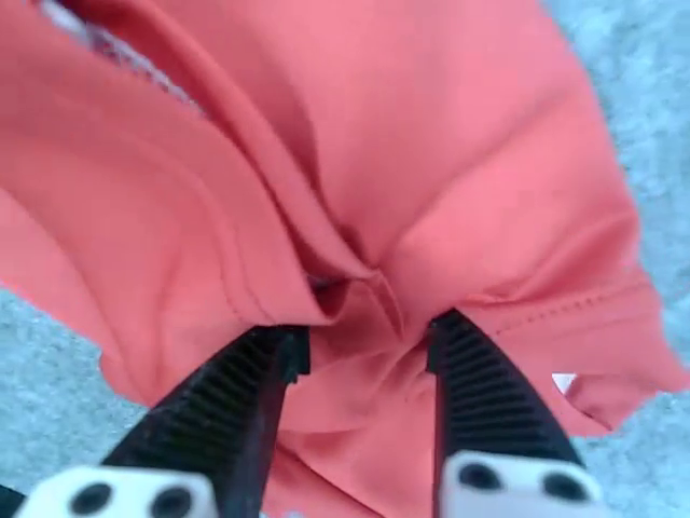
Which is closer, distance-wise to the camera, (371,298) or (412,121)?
(412,121)

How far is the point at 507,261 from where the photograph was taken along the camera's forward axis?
0.125 meters

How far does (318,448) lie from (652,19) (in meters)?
0.146

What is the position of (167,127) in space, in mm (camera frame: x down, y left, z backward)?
(-30, 41, -118)

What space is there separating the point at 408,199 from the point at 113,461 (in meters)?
0.083

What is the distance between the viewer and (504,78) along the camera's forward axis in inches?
4.20

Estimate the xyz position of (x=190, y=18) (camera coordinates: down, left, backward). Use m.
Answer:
(-0.050, 0.032, -0.104)

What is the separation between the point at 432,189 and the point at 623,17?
5.2cm

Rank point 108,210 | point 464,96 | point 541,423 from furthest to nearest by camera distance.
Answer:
point 108,210, point 464,96, point 541,423

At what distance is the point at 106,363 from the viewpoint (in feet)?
0.530

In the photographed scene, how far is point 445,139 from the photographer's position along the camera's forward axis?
0.375 feet

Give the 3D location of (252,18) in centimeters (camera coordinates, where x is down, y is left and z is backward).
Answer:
(-4.9, 1.8, -10.3)

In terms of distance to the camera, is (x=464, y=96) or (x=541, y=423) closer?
(x=541, y=423)

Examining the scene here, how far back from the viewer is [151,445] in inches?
3.21

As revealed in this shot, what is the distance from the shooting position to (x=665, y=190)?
12.3 centimetres

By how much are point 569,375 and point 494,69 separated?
0.091 m

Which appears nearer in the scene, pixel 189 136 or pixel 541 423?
pixel 541 423

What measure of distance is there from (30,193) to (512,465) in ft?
0.425

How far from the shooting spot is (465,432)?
87 mm

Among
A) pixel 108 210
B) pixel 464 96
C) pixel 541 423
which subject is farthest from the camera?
pixel 108 210

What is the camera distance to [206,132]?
0.117 meters

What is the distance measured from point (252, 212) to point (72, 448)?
0.495 feet

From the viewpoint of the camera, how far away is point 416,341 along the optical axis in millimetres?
139
